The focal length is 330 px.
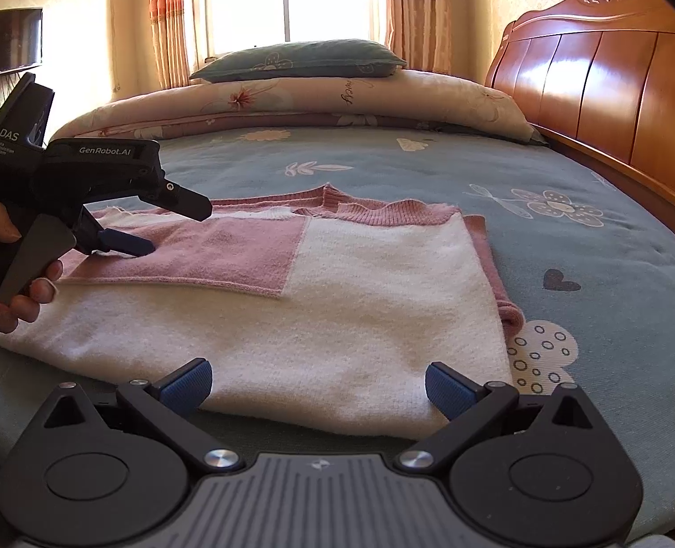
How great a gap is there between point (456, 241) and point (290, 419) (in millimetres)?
190

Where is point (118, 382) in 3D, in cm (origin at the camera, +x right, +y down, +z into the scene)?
(-13.2, 6.5, 16.1)

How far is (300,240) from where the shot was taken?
0.266m

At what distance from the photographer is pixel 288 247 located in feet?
0.842

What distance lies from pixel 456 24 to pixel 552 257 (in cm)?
246.3

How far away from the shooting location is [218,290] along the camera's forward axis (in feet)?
0.699

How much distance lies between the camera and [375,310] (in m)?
0.203

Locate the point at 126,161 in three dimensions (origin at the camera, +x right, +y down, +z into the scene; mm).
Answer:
(-116, -64, 150)

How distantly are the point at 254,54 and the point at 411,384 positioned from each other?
114.6cm

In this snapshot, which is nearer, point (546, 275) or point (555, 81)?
point (546, 275)

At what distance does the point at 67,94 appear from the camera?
142.2cm

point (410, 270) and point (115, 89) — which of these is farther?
point (115, 89)

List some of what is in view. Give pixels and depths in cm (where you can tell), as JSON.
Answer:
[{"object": "pillow", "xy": [296, 61], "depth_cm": 89.5}, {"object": "wooden headboard", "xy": [598, 79]}, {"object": "bed", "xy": [598, 292], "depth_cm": 23.3}, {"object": "sweater", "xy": [331, 319], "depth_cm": 19.8}]

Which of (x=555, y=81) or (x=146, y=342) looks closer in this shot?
(x=146, y=342)

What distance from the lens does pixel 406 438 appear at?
0.140m

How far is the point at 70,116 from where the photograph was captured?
59.30 inches

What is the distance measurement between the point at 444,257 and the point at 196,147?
0.741 m

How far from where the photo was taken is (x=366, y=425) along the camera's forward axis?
142 mm
